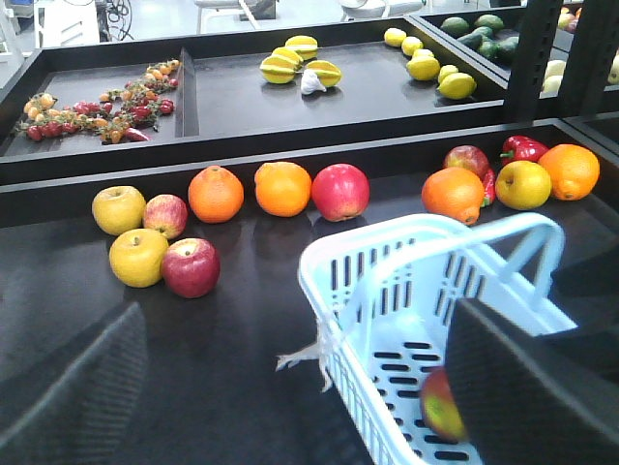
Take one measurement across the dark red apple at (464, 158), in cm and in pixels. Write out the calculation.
True size ≈ 7.1 cm
Edge pixels: (448, 153), (488, 166)
Size in the image = √((488 − 448)² + (166 − 153)²) = 42 px
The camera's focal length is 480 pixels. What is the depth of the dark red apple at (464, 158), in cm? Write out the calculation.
Distance = focal length × true size / size in the image = 480 × 7.1 / 42 = 81.1 cm
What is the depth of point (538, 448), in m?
0.082
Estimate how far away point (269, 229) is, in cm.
78.9
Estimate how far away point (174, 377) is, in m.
0.559
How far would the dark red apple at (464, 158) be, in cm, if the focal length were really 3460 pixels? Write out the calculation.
Distance = focal length × true size / size in the image = 3460 × 7.1 / 42 = 584.9 cm
